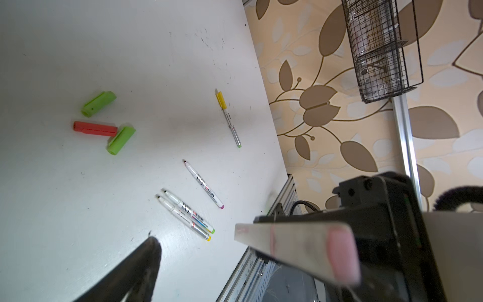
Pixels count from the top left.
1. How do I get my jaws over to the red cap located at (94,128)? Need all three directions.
left: 17.1 centimetres; up: 2.0 centimetres; forward: 12.4 centimetres
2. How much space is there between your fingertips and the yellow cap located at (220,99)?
roughly 35.3 centimetres
